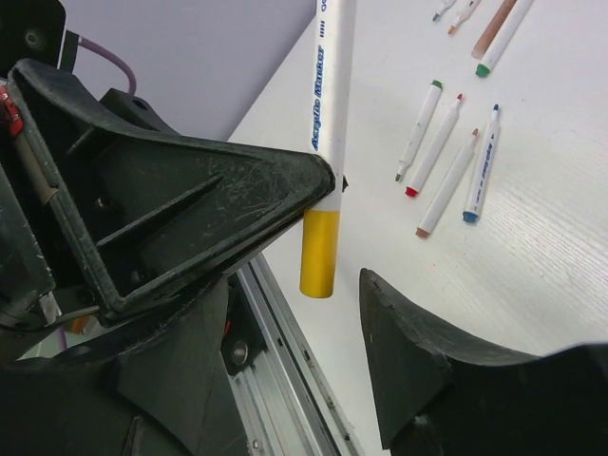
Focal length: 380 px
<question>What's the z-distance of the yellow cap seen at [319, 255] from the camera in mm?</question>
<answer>Depth: 124 millimeters.</answer>
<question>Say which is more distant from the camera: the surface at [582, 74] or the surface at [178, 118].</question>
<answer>The surface at [178, 118] lies farther out.</answer>
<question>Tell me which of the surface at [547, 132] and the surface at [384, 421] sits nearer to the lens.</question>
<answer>The surface at [384, 421] is the nearer one.</answer>
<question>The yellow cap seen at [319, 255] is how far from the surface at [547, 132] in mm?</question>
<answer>279 millimeters</answer>
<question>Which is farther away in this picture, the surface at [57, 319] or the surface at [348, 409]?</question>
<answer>the surface at [348, 409]</answer>
